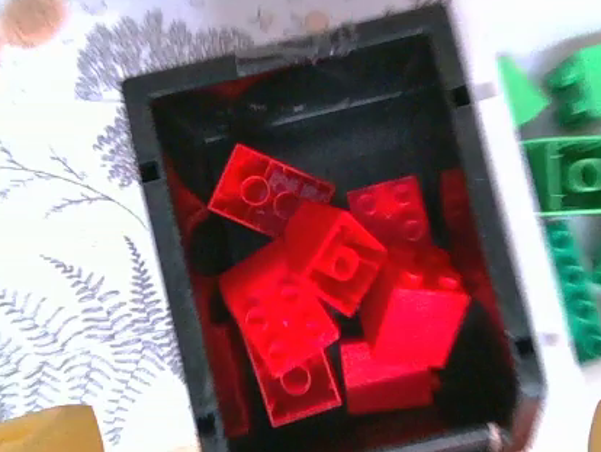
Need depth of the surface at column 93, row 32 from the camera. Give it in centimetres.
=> 28.5 centimetres
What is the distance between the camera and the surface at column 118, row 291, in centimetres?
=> 28.0 centimetres
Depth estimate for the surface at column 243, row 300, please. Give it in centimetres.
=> 22.8 centimetres
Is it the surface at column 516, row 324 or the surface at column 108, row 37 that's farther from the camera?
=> The surface at column 108, row 37
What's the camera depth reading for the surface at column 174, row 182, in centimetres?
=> 20.8 centimetres
